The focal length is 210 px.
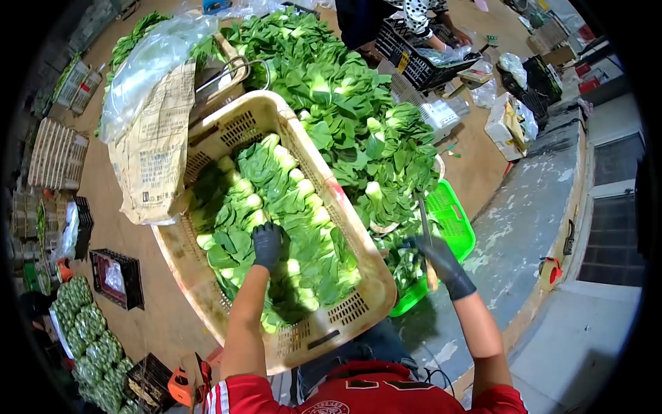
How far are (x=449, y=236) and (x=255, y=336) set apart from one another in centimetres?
132.9

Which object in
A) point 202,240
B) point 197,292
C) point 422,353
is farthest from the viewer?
point 422,353

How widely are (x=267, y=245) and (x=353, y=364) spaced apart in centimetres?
37.9

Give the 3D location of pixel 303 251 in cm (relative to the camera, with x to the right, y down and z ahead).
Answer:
(-7.8, 13.9, 65.7)

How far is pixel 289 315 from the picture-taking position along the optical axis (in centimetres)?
62.9

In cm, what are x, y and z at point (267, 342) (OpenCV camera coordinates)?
(-19.9, 44.2, 57.2)

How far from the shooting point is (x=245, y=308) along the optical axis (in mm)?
354

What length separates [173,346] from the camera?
1.094m

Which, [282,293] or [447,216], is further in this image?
[447,216]

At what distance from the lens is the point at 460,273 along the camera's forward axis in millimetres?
325

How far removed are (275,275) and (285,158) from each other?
37.5 cm

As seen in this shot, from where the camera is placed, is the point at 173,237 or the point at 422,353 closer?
the point at 173,237

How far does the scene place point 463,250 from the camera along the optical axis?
1113 millimetres

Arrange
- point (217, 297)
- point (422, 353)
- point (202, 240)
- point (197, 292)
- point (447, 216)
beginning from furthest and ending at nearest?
point (447, 216), point (422, 353), point (202, 240), point (217, 297), point (197, 292)

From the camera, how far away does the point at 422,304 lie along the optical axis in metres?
0.995

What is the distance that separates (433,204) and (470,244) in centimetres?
35.7

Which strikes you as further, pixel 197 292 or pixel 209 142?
pixel 209 142

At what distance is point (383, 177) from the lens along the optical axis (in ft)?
2.438

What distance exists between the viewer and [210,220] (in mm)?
601

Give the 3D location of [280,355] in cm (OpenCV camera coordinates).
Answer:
(-13.9, 42.3, 48.8)

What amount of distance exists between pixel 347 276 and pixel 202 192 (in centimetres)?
55.4

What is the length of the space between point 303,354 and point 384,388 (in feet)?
1.030

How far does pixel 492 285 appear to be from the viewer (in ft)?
2.315
